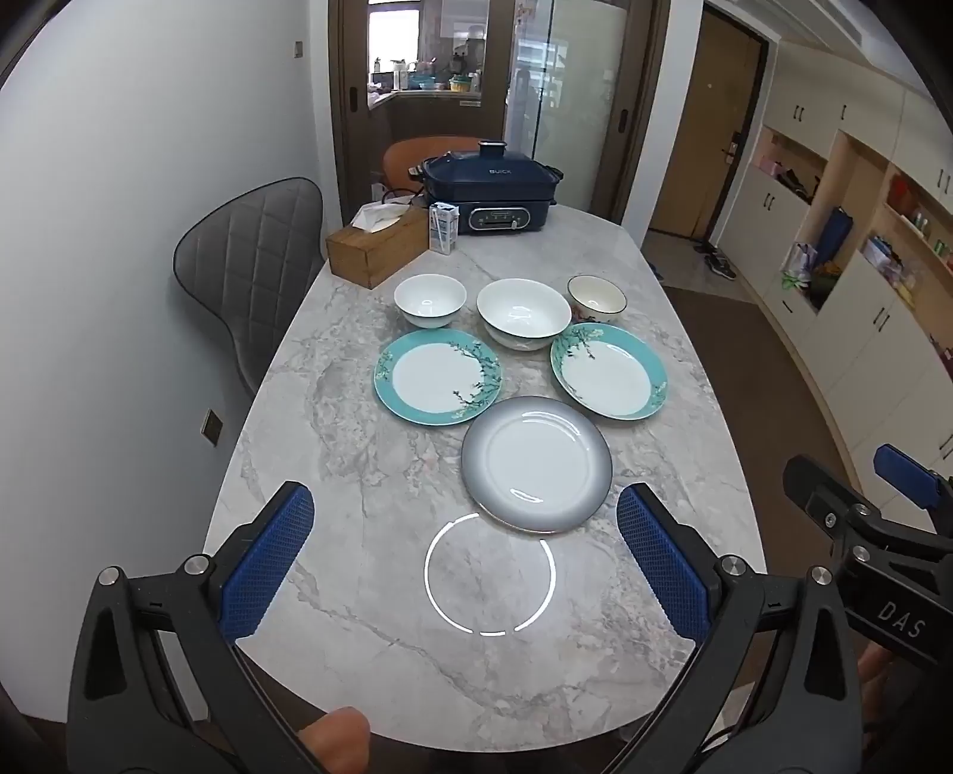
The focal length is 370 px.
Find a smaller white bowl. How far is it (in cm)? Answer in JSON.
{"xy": [428, 299], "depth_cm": 69.1}
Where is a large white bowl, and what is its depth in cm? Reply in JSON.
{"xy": [528, 310], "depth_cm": 68.8}
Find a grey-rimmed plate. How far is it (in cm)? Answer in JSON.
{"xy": [537, 466], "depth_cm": 48.5}
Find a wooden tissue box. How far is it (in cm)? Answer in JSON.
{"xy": [362, 259], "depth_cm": 68.9}
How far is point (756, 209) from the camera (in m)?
2.191
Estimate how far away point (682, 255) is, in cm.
267.2
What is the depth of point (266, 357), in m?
0.963
